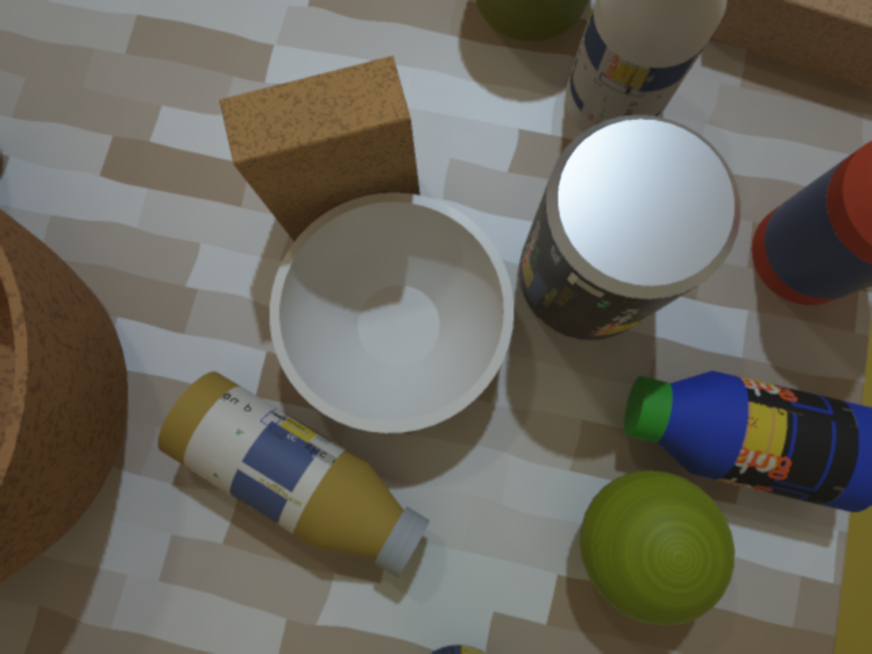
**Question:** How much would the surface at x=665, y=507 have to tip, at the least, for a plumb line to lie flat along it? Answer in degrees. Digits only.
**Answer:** 54

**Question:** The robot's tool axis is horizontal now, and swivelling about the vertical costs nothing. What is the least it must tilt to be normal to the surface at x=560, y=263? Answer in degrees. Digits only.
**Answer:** 1

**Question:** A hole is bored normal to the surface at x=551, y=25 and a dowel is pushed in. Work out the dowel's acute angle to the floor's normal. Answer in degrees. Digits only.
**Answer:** 86

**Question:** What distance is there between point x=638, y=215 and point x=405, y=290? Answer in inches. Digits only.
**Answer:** 5.6

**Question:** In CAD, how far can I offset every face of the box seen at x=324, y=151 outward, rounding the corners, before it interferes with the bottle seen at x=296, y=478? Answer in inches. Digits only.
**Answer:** 3.2

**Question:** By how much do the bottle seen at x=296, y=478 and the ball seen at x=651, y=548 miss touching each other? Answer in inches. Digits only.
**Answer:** 2.8

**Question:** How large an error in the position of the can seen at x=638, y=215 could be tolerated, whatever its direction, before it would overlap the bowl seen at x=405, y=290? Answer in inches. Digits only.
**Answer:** 0.4

